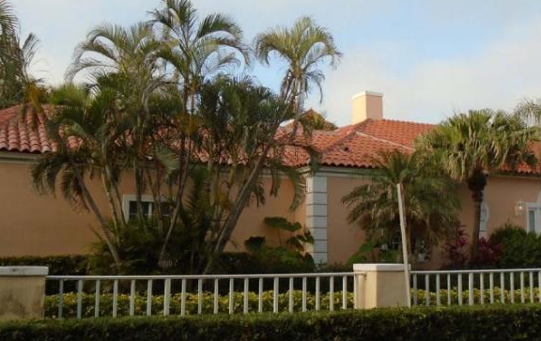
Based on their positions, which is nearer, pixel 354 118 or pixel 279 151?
pixel 279 151

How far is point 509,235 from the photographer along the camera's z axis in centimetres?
1713

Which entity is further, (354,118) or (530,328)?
(354,118)

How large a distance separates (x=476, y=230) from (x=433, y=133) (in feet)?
9.10

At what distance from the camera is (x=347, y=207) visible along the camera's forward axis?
1618 centimetres

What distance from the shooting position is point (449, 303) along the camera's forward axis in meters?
7.72

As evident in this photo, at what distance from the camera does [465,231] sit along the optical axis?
17573 millimetres

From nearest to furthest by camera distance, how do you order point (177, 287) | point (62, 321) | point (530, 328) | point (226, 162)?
point (62, 321)
point (530, 328)
point (177, 287)
point (226, 162)

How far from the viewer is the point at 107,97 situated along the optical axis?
10.6m

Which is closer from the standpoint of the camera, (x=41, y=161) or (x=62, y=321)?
(x=62, y=321)

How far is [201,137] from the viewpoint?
38.1ft

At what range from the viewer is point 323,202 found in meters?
16.1

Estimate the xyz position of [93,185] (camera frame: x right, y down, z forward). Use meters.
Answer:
(-4.10, 0.36, 15.40)

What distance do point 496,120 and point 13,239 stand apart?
11.7 metres

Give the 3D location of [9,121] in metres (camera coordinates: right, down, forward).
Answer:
(-6.27, -1.17, 16.24)

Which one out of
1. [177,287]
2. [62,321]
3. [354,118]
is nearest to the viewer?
[62,321]

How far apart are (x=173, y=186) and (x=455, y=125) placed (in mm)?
7326

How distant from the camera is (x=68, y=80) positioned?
11330 millimetres

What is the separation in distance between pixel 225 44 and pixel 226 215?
3.69m

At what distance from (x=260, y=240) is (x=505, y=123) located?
22.2ft

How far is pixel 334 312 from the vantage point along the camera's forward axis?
634cm

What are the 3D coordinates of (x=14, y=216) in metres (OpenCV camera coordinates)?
(-5.67, 1.04, 14.85)

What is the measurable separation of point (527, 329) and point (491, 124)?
967 centimetres
